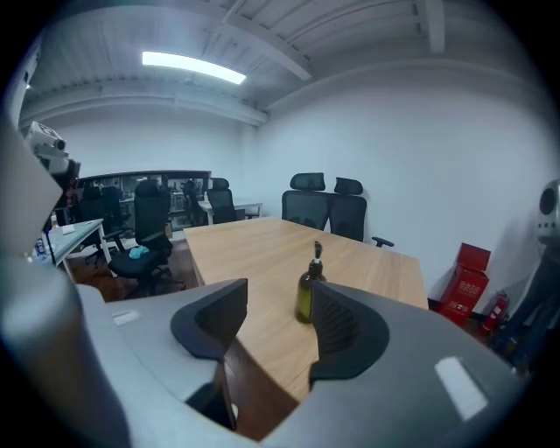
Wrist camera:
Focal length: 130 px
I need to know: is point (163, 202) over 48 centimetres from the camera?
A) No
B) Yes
B
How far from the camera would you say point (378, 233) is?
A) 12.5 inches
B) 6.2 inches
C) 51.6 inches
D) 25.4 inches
C
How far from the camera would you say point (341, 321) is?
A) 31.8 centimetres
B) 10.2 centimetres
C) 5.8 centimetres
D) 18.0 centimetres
C
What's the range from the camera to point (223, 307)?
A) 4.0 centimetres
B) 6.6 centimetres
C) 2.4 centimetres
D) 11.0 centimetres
B
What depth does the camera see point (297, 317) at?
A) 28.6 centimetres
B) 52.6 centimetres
A
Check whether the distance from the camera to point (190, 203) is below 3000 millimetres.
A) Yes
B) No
A
